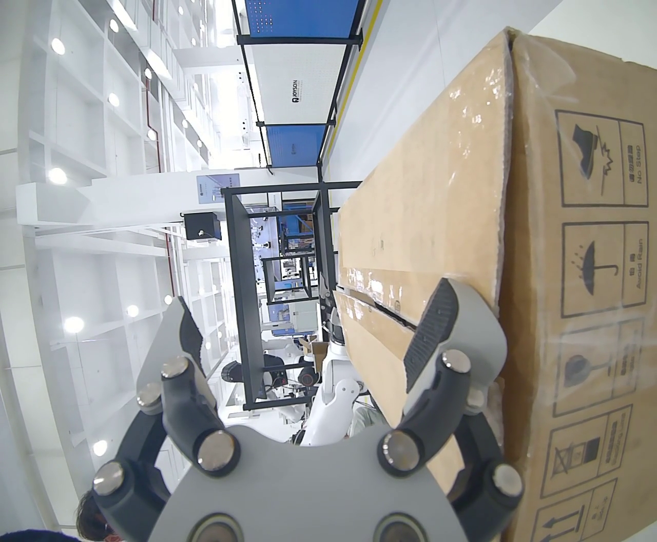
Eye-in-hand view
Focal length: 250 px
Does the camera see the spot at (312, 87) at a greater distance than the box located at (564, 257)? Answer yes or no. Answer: yes
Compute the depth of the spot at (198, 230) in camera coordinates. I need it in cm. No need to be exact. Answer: From the lens, the spot at (198, 230) is about 376 cm away.
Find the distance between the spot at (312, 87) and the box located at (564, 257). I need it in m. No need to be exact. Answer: The distance from the spot at (312, 87) to the box located at (564, 257) is 2.84 m.
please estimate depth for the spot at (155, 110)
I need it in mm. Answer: The spot at (155, 110) has a depth from the camera of 4201 mm.
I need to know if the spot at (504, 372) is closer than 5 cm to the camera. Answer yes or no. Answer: no
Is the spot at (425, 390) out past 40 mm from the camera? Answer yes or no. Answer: yes
